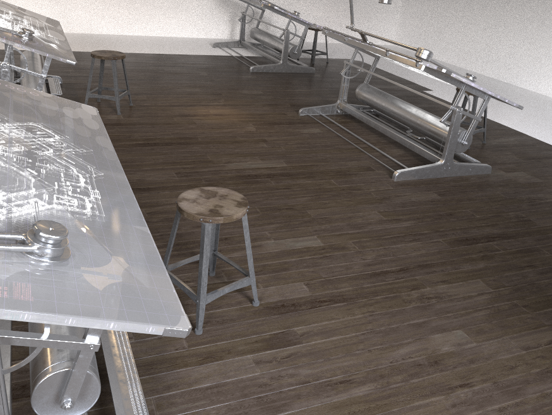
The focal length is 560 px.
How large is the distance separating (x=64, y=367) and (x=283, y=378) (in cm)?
89

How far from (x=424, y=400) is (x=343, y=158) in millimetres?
2710

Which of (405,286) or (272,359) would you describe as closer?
(272,359)

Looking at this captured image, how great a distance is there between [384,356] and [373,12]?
31.1 ft

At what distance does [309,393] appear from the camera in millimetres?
2201

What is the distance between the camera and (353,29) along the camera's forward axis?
462 cm

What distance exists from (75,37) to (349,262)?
697 cm

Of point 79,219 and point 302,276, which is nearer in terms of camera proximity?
point 79,219

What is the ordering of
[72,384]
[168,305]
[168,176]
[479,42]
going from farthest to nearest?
[479,42] → [168,176] → [72,384] → [168,305]

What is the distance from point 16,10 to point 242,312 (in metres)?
4.30

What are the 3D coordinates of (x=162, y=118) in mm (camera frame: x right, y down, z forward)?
(-1060, -825, 5164)

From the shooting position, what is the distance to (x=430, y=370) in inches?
94.2

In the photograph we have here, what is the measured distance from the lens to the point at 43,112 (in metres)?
2.68

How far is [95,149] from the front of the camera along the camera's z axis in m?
2.49

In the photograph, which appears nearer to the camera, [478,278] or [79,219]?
[79,219]

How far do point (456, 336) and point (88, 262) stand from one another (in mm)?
1765

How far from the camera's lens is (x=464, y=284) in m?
3.04

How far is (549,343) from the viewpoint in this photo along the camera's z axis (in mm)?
2643

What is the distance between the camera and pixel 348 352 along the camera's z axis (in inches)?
96.2

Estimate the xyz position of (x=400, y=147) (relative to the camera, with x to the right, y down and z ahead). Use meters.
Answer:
(1.14, -0.55, 5.10)

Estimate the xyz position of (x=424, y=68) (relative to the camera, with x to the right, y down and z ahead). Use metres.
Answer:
(1.09, -1.02, 4.05)

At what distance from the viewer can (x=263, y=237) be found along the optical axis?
129 inches

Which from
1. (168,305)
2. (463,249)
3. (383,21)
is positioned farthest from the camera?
(383,21)
